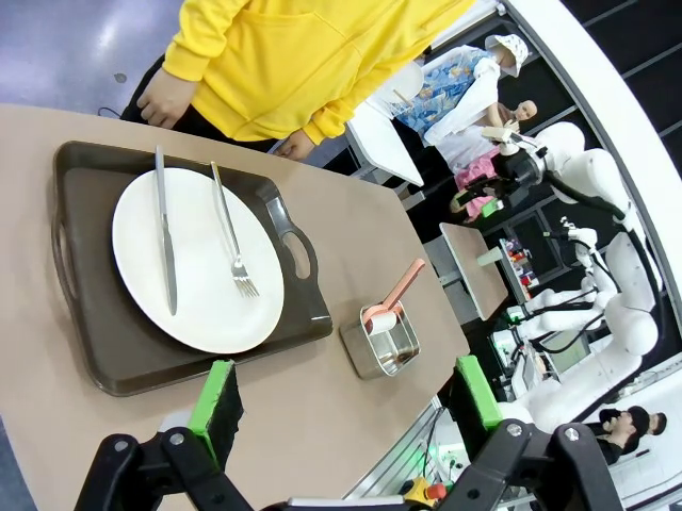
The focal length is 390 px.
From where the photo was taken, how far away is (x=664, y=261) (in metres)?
2.864

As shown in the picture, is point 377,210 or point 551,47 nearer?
point 377,210

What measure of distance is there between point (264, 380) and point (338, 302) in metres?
0.247

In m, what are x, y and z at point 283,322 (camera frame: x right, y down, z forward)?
(-0.080, 0.087, 0.548)

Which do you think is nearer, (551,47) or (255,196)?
(255,196)

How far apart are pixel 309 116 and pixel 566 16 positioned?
405.3 centimetres

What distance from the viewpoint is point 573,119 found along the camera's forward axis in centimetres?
324.8

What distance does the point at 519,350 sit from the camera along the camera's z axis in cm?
199.3

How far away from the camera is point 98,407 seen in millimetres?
290

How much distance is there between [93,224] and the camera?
0.365 meters

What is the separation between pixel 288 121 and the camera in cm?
74.0

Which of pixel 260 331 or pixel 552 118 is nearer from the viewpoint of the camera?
pixel 260 331

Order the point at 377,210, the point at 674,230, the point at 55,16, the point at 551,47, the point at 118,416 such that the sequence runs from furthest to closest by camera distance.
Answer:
the point at 551,47
the point at 674,230
the point at 55,16
the point at 377,210
the point at 118,416

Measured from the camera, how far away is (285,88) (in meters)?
0.648

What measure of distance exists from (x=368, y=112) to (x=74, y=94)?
4.411 feet

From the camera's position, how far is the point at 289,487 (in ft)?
1.363

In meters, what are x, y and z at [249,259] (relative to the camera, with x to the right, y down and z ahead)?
(-0.126, -0.003, 0.532)

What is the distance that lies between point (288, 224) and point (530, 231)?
3.807 metres

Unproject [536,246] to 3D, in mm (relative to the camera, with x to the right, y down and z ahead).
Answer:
(2100, -161, 3777)

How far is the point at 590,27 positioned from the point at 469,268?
10.531ft

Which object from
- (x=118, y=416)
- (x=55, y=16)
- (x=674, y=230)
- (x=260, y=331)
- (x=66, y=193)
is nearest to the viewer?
(x=118, y=416)

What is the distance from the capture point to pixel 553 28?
3.114m

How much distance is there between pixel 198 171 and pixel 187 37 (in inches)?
8.14
